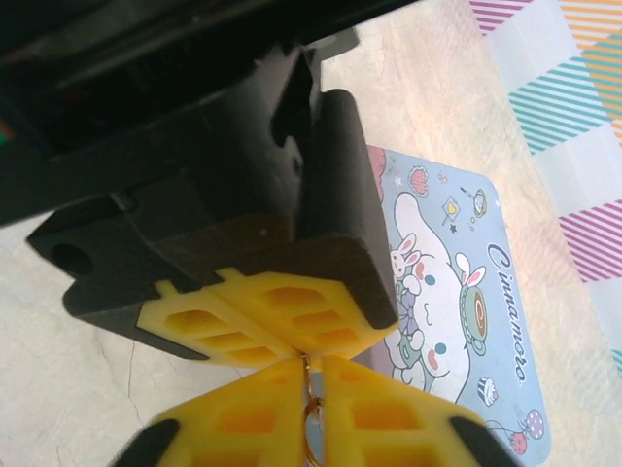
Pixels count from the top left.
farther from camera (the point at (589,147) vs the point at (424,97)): the point at (589,147)
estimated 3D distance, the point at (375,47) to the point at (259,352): 348 mm
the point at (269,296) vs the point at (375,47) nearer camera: the point at (269,296)
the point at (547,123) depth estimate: 472 mm
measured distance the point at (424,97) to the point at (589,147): 227 mm
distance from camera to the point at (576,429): 369 mm
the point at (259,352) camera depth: 89 mm
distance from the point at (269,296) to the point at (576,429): 445 mm
